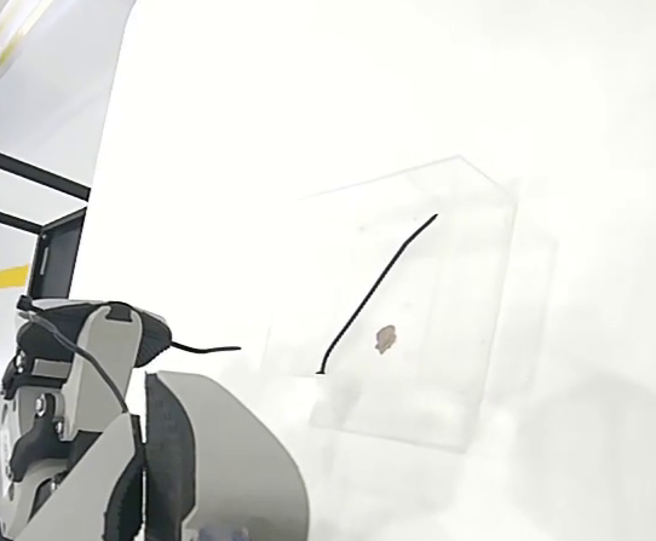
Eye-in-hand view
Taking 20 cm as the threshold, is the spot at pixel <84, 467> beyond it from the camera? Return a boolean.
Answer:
False
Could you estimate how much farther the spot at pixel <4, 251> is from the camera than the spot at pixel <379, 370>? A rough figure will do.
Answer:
256 cm.
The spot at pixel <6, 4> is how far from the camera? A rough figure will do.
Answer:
357 cm.
